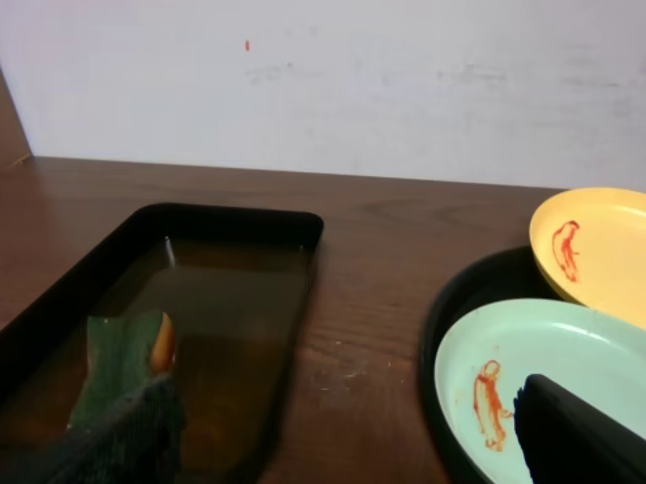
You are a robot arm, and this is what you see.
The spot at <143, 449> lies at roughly 8.2 centimeters from the camera.
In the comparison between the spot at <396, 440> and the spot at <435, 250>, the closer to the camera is the spot at <396, 440>.
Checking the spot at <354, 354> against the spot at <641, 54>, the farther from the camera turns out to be the spot at <641, 54>.
